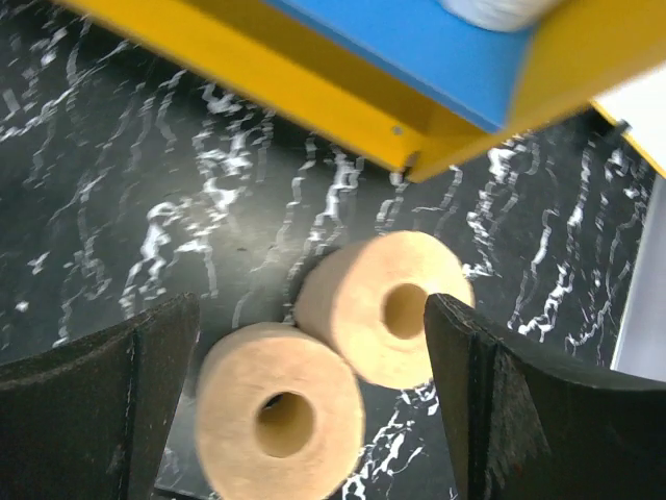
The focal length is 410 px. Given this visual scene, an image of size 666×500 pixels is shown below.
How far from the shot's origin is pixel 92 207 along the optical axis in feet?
1.07

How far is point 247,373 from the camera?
0.25 meters

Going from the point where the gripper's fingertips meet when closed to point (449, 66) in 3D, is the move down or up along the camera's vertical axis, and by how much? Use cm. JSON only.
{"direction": "up", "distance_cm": 14.3}

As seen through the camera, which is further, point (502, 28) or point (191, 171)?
point (191, 171)

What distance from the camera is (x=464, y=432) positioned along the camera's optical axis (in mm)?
107

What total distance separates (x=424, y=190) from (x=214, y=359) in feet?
0.87

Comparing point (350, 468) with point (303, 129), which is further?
point (303, 129)

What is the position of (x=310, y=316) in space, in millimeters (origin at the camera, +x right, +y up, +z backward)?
(-18, -49, -322)

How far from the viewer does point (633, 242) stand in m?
0.52

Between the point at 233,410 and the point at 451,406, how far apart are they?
0.17m

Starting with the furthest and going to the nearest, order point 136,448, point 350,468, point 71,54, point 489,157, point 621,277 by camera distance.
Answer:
1. point 621,277
2. point 489,157
3. point 71,54
4. point 350,468
5. point 136,448

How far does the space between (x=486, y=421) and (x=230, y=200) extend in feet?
1.01

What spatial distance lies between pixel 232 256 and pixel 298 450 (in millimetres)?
170

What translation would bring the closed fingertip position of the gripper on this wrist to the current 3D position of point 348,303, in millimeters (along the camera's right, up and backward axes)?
(18, -17, -128)

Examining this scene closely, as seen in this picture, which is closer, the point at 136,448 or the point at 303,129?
the point at 136,448

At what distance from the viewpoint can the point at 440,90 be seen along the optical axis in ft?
0.89

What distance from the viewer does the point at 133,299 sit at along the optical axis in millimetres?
331

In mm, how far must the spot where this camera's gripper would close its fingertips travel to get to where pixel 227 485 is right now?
165

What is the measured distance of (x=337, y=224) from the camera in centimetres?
39.2

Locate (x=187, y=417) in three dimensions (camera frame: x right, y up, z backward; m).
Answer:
(-0.122, -0.136, -0.339)

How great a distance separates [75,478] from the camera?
0.08 metres

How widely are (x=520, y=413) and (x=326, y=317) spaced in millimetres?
213

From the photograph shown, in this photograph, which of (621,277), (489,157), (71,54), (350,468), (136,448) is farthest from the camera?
(621,277)

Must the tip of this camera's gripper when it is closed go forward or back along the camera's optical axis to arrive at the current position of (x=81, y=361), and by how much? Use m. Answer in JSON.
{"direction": "back", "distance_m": 0.069}

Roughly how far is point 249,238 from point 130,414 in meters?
0.28

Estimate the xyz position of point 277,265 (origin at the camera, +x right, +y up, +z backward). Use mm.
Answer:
(-51, -10, -371)

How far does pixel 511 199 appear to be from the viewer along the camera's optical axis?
46.0 centimetres
